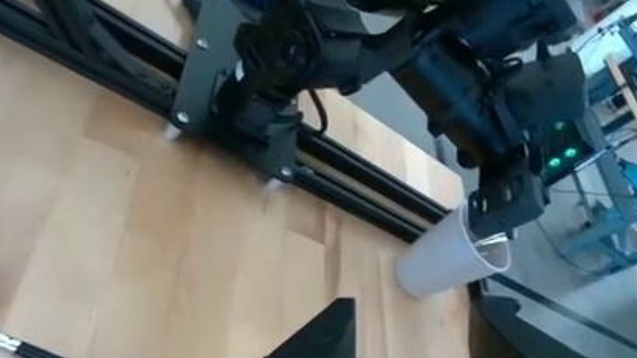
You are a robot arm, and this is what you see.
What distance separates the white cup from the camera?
roughly 52.9 cm
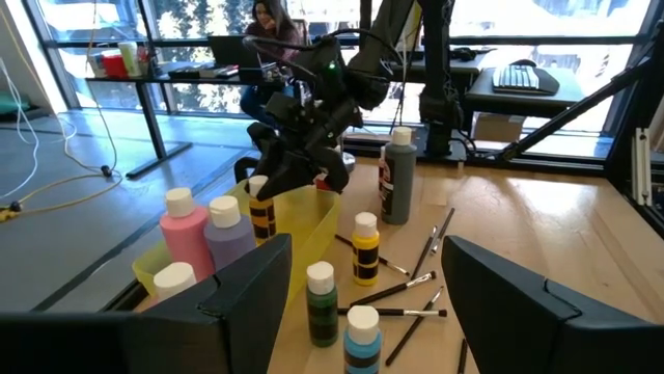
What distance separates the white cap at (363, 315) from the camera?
roughly 28.8 cm
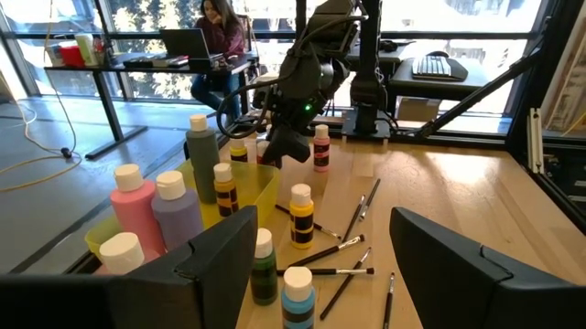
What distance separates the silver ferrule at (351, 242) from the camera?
roughly 45.5 cm
